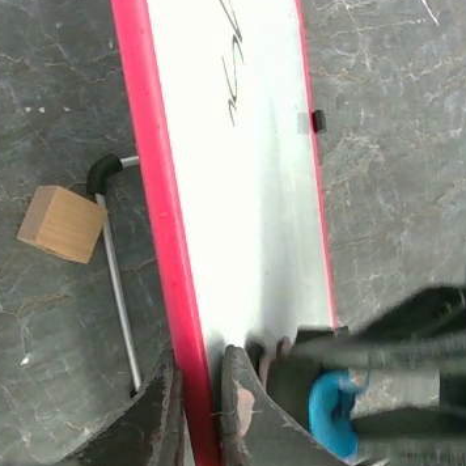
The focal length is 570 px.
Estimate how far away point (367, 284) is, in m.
0.466
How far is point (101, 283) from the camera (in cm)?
32.4
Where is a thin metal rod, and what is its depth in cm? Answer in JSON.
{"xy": [126, 325], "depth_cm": 33.4}
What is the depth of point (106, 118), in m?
0.313
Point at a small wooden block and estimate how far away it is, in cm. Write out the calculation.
Pixel: (64, 219)
Edge pixels: (29, 208), (98, 238)
Size in the image = sqrt((98 - 29)^2 + (238 - 208)^2) = 75 px
True size: about 3.7 cm
Depth = focal length * true size / size in the image = 570 * 3.7 / 75 = 28.1 cm
